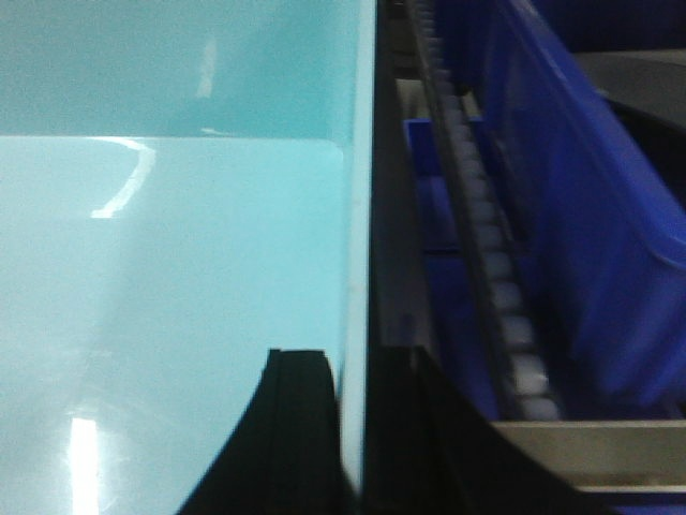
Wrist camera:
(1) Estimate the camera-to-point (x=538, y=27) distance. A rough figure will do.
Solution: 42cm
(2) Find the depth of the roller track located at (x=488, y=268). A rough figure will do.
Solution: 48cm
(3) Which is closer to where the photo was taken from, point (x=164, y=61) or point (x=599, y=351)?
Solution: point (x=164, y=61)
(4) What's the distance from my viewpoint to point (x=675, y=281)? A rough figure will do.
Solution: 27cm
